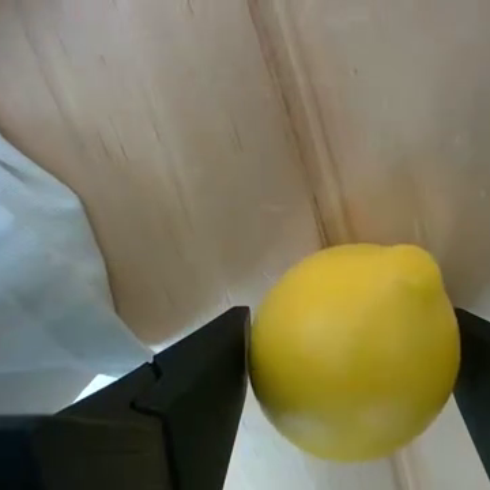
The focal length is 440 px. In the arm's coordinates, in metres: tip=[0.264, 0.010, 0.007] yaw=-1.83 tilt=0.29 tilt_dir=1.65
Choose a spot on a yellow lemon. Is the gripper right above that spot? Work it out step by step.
Yellow lemon: pixel (354, 346)
Where the gripper would land: (348, 326)
Offset right in the image: about 0.006 m
Offset up in the image: about 0.015 m, ignoring height (the point only appears below the landing spot because of the viewpoint)
Image right, in the arm's axes = (cos(yaw), sin(yaw)) = (cos(-1.83), sin(-1.83)) = (-0.256, -0.967)
Image up, in the arm's axes = (-sin(yaw), cos(yaw)) = (0.967, -0.256)
Move = offset right * image right + offset up * image up = 0.006 * (-0.256, -0.967) + 0.015 * (0.967, -0.256) = (0.013, -0.010) m
Goal = tip + move = (0.264, 0.010) + (0.013, -0.010) = (0.277, 0.000) m
Length of the move = sqrt(0.013^2 + (-0.010)^2) = 0.016 m
Lined up (within 0.02 m)? 0.016 < 0.02, so yes
